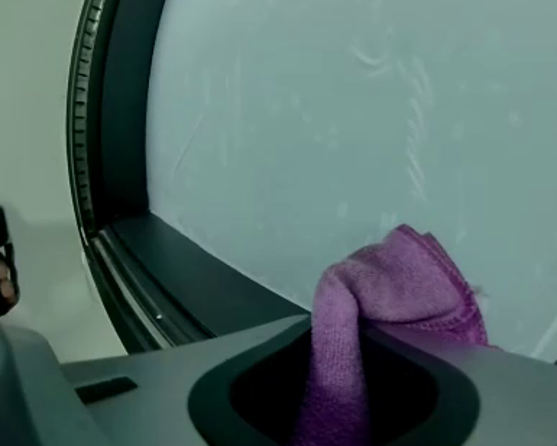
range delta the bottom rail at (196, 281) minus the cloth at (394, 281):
7 cm
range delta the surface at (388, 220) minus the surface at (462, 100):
3 cm
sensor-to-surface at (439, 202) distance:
8 cm
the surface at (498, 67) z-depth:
4 cm
